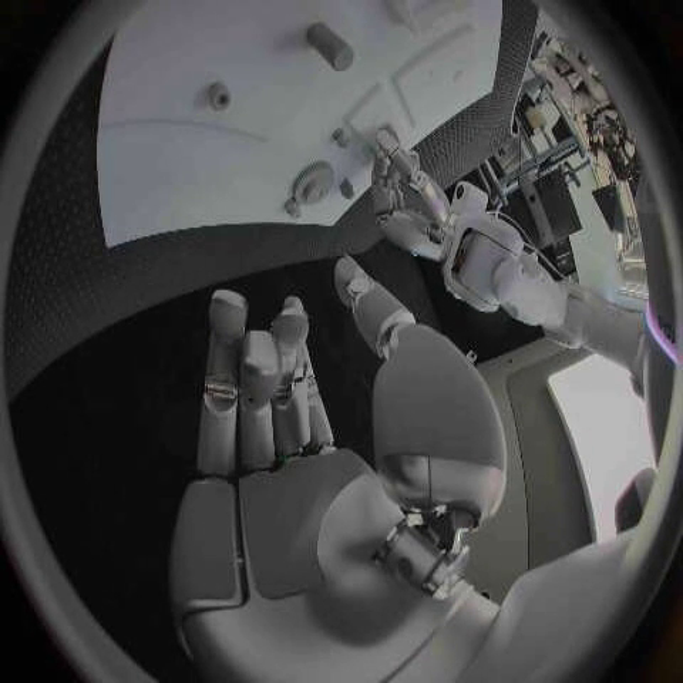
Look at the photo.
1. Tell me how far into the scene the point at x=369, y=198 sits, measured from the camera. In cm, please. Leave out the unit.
36.8
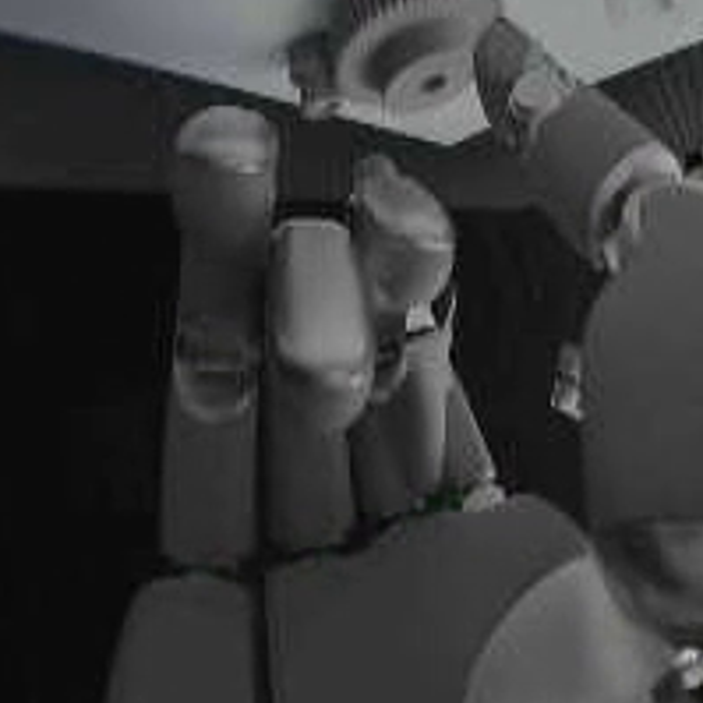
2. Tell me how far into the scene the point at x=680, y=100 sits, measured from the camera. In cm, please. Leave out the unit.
28.6
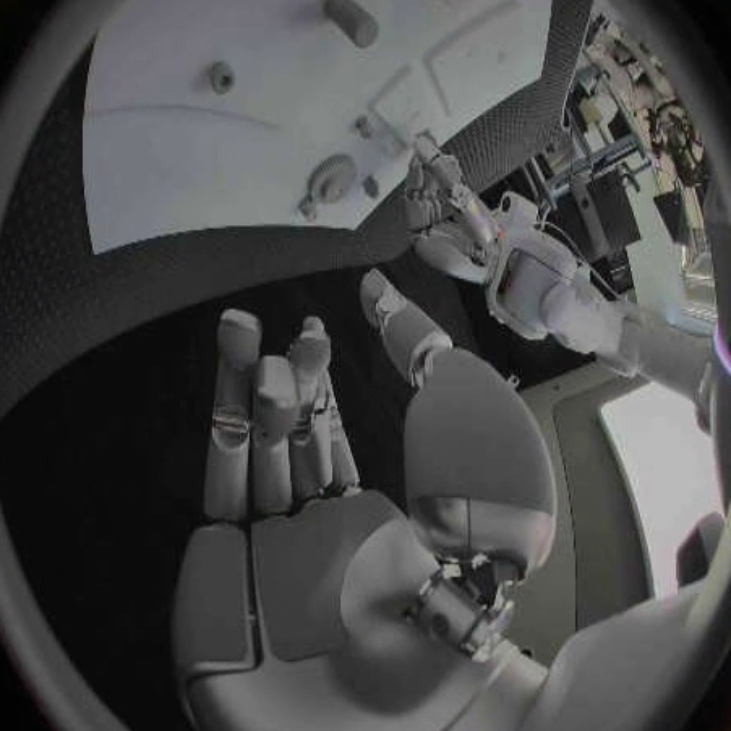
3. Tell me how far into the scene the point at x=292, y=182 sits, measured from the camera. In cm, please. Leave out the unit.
19.6
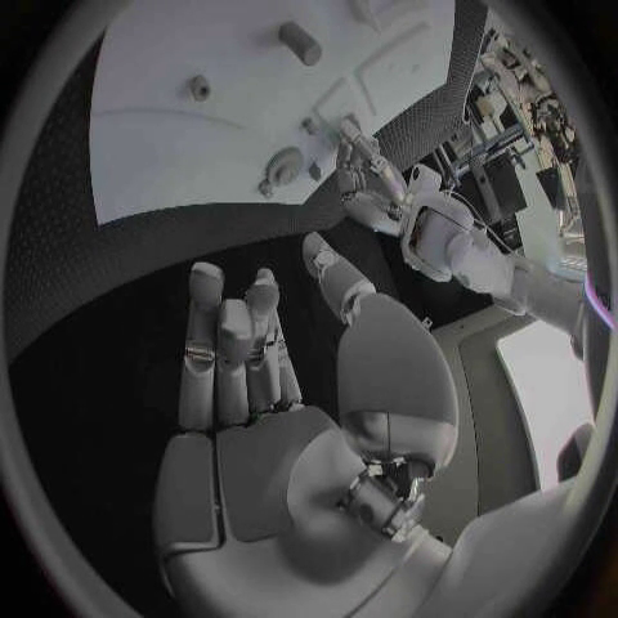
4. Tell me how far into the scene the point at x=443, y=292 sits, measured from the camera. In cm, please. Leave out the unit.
210.7
